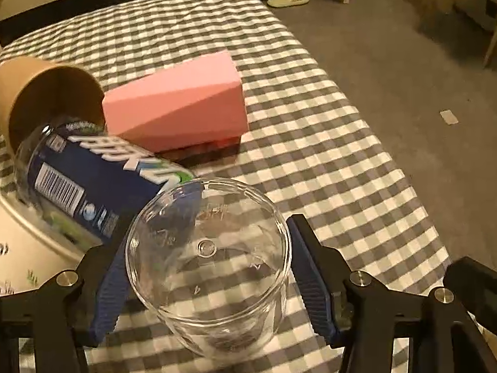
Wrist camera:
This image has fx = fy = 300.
Pushing the pink faceted cup at pixel (180, 101) in a straight line until it touches the brown paper cup at pixel (42, 96): which way does the pink faceted cup at pixel (180, 101) travel in the camera's view, left or right? -> Left.
Should a centred tool travel away from or towards the right side of the frame to grab the white printed cup at pixel (12, 259)? -> Away from.
A box must be placed so both the pink faceted cup at pixel (180, 101) and the brown paper cup at pixel (42, 96) are to its left in the image. Which one should it sit just beside, the brown paper cup at pixel (42, 96) or the pink faceted cup at pixel (180, 101)? -> The pink faceted cup.
In the picture, if the blue-labelled bottle at pixel (106, 180) slid a little to the left, would the sideways gap between the blue-labelled bottle at pixel (106, 180) and the white printed cup at pixel (12, 259) widen? -> No.
